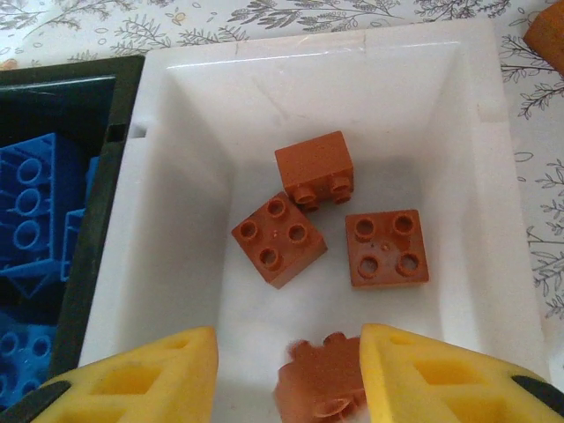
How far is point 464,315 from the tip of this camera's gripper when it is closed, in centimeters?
5.6

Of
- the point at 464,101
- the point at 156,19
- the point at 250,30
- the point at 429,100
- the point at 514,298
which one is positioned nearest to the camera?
the point at 514,298

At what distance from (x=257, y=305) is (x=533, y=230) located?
133 mm

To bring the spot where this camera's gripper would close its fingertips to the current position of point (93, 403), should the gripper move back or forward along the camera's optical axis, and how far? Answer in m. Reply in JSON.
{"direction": "back", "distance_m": 0.036}

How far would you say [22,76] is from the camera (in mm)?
142

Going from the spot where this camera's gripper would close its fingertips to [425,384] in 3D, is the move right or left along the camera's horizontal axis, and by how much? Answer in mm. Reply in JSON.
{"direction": "right", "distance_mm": 24}

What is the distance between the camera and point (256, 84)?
13.0 cm

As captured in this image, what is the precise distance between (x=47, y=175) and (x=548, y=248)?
234 millimetres

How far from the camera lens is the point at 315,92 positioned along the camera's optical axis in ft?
0.431

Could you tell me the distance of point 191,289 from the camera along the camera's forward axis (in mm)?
143

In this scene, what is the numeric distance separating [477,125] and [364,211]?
3.14 inches

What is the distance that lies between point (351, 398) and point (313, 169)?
9.0 centimetres

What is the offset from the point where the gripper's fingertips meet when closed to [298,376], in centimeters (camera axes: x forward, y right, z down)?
(3.5, 0.4, 2.6)

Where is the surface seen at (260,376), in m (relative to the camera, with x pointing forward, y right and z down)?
(0.158, -0.011, 0.077)

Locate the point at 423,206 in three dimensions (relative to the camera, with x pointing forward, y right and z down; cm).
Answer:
(15.9, 6.4, -0.2)

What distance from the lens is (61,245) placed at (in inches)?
5.99

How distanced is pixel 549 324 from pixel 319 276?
99 millimetres

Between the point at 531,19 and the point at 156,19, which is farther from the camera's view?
the point at 156,19

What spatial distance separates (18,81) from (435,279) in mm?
191

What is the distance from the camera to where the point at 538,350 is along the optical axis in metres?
0.078

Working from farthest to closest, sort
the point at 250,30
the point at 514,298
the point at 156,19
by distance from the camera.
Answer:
the point at 156,19, the point at 250,30, the point at 514,298

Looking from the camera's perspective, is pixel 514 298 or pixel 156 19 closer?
pixel 514 298

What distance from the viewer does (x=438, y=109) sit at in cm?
12.8

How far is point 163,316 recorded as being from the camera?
12.2cm

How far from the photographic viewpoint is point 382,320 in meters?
0.156

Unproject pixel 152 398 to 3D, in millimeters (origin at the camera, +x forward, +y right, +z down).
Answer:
(58, -22, 32)

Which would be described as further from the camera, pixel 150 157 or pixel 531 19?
pixel 531 19
